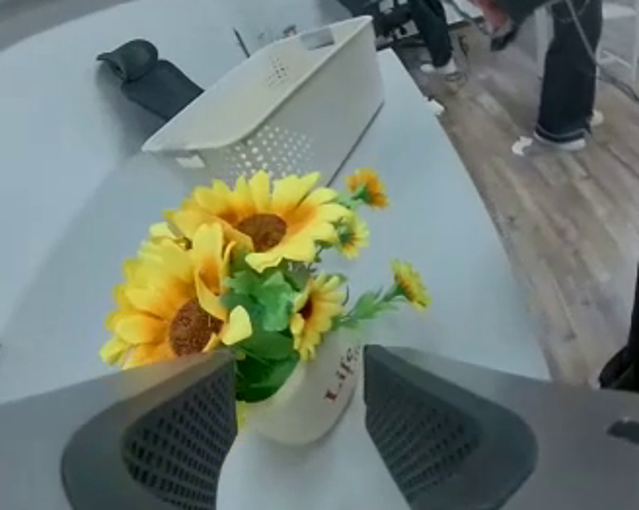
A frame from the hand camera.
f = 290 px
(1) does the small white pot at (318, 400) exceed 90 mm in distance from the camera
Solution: yes
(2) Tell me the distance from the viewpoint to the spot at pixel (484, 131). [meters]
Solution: 1.358 m
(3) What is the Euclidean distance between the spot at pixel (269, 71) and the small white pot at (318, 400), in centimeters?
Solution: 55.9 cm
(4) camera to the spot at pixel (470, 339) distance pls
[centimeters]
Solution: 20.8 cm
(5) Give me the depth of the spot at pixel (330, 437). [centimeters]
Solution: 20.3 cm
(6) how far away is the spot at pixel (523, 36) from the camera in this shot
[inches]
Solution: 68.5 in
